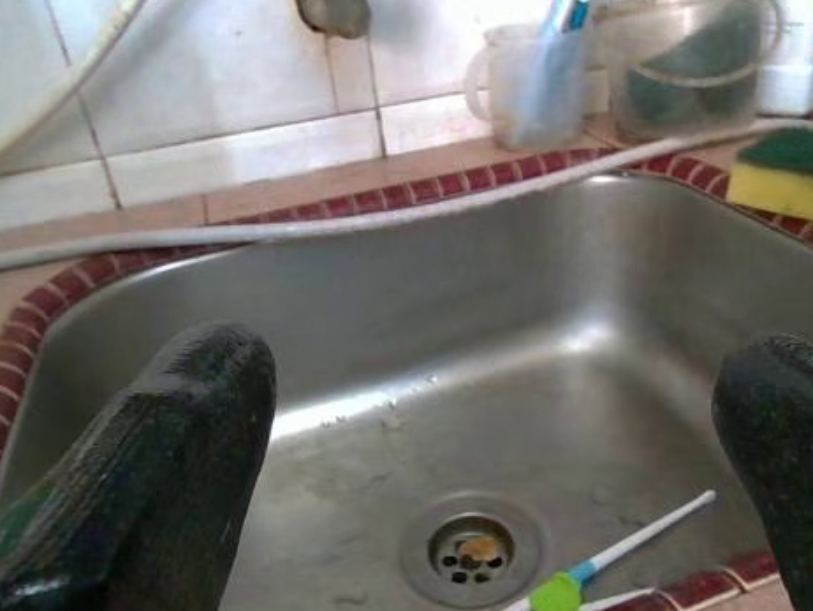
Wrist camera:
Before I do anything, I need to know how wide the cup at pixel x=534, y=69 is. 8.8 cm
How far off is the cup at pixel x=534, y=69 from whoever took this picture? 48.1 cm
